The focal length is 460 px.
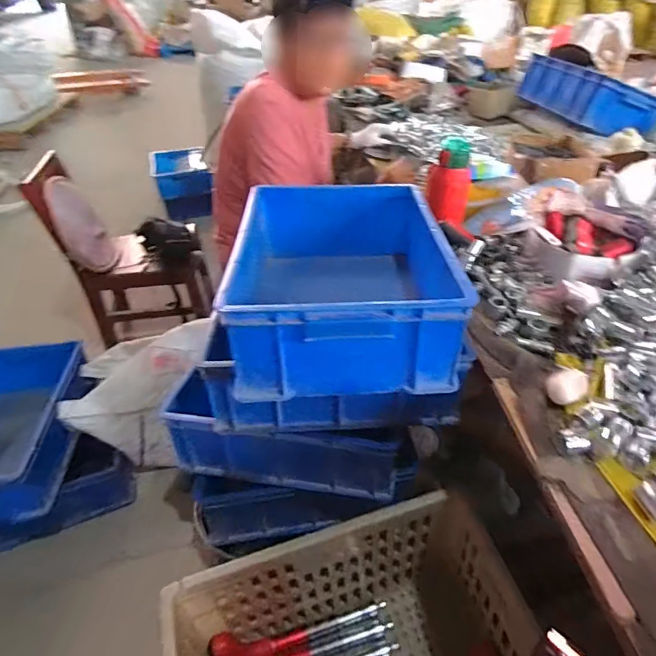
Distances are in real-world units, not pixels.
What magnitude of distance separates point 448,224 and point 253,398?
537 millimetres

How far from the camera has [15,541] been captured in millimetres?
1172

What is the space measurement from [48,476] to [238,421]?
0.611m

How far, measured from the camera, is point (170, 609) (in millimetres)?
747

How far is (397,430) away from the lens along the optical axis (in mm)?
744

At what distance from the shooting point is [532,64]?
4.820 feet

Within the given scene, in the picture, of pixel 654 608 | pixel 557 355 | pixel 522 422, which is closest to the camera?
pixel 654 608

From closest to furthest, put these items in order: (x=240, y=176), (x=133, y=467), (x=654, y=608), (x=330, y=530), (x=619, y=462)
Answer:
(x=654, y=608) < (x=619, y=462) < (x=330, y=530) < (x=240, y=176) < (x=133, y=467)

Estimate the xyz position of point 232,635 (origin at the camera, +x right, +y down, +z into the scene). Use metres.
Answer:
(-0.166, 0.554, 0.898)

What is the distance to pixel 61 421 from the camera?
1079 mm

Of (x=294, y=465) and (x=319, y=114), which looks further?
(x=319, y=114)

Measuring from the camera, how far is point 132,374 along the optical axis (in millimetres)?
1099

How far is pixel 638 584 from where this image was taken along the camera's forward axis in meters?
0.440

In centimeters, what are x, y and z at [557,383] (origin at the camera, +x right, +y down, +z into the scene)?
(31.1, 7.2, 59.6)

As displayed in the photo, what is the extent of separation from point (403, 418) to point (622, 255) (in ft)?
1.525

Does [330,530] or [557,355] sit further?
[330,530]

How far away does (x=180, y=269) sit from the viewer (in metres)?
1.496

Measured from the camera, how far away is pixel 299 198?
0.825 m

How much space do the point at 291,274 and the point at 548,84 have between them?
120.5 cm

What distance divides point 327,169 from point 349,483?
2.682ft

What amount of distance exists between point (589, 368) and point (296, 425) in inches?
17.68

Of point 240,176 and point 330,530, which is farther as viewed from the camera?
point 240,176

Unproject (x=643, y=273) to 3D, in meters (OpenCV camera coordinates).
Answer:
(0.536, -0.094, 0.723)
